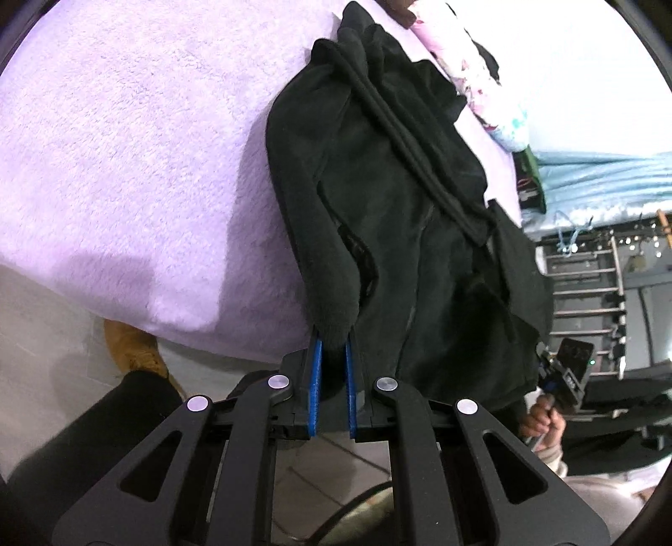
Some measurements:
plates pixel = Plates not found
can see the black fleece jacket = Yes
